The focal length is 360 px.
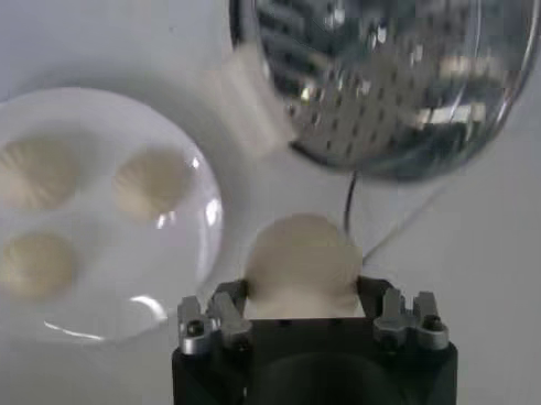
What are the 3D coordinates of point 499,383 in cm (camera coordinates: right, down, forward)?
(53.3, 42.2, 79.6)

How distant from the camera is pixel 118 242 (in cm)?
48.5

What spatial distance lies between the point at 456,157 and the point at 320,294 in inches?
8.87

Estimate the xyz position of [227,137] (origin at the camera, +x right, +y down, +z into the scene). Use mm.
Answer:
(-57, -89, 499)

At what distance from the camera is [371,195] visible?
58.9cm

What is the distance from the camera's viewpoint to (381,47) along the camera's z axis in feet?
1.231

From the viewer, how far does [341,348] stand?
0.481 ft

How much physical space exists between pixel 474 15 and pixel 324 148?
23.1 centimetres

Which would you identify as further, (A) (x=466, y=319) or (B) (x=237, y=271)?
(A) (x=466, y=319)

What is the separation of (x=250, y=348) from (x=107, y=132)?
1.236 ft

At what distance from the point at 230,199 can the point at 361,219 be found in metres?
0.222

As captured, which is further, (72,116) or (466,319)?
(466,319)

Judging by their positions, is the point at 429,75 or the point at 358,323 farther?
the point at 429,75

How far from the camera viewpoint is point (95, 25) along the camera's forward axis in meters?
0.428

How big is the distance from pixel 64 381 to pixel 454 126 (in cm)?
59.4

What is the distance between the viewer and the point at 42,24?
1.357ft

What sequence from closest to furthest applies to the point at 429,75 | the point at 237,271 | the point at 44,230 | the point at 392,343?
the point at 392,343 < the point at 429,75 < the point at 44,230 < the point at 237,271

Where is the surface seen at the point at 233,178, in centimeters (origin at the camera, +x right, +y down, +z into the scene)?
(-5.2, -3.3, 51.5)

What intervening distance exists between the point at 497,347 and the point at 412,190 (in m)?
0.458

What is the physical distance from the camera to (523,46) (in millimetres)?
348

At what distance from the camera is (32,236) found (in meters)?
0.451

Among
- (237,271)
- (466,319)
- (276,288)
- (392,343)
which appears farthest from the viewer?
(466,319)

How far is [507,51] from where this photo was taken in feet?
1.193
